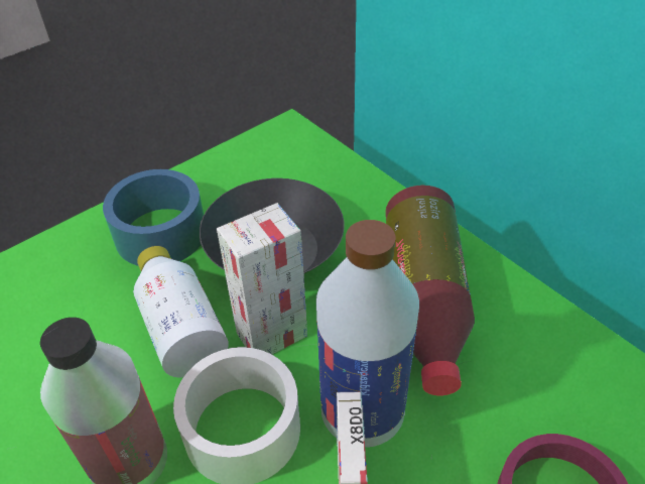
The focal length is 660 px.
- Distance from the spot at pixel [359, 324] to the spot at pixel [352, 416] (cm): 6.7
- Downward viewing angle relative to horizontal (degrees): 46
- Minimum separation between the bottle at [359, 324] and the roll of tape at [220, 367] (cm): 1.8
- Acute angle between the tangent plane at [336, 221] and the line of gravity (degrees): 36
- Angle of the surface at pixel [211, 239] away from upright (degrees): 37
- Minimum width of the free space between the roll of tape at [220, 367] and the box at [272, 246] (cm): 1.7
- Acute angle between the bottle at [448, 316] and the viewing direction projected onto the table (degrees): 2
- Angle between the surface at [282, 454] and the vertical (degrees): 0
